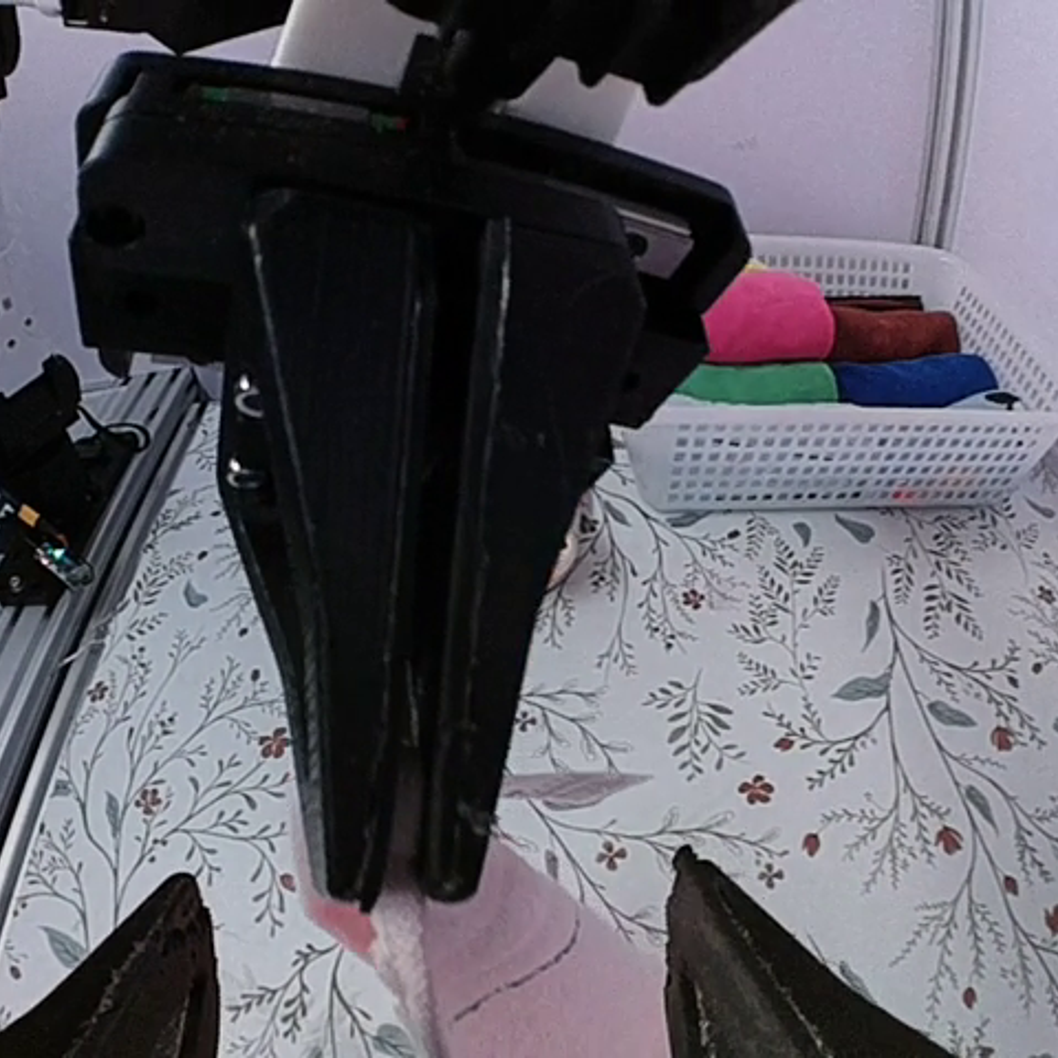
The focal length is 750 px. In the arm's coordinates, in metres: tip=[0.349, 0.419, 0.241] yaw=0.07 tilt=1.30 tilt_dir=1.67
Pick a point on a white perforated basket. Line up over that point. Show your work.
White perforated basket: at (699, 457)
Spot straight below the gripper: (441, 908)
Error right in the picture ~ 0.143 m
Error up in the picture ~ 0.305 m
Picture right, in the arm's axes = (cos(yaw), sin(yaw)) = (cos(0.07), sin(0.07)) = (0.998, 0.070)
Picture up, in the arm's axes = (-sin(yaw), cos(yaw)) = (-0.070, 0.998)
Move = error right * picture right + error up * picture up = 0.143 * (0.998, 0.070) + 0.305 * (-0.070, 0.998) = (0.121, 0.314) m
Target = tip + move = (0.349, 0.419) + (0.121, 0.314) = (0.470, 0.733) m
Length of the move = sqrt(0.121**2 + 0.314**2) = 0.337 m
Lined up to begin with (within 0.02 m)? 0.337 >= 0.02, so no
